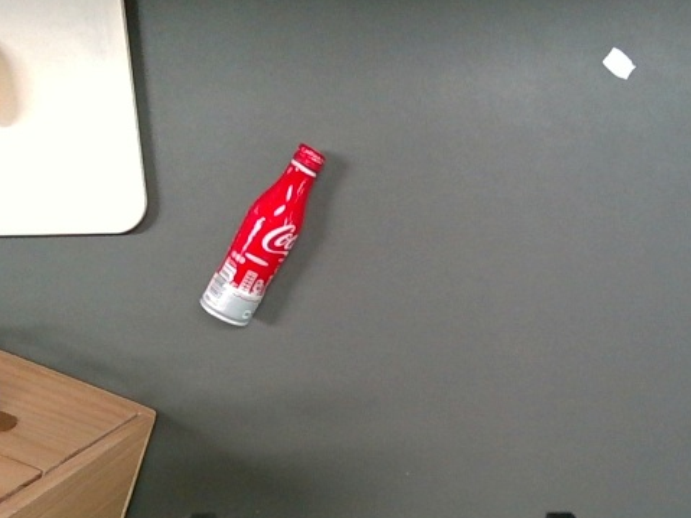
(1) For my lab report, what is the width of the bottle in inches?
Solution: Just about 2.0 inches.
(2) Determine the length of the bottle. Give it in inches.
Solution: Roughly 7.4 inches.
(3) What's the distance from my viewpoint to the bottle in inches?
Solution: 20.7 inches, roughly.
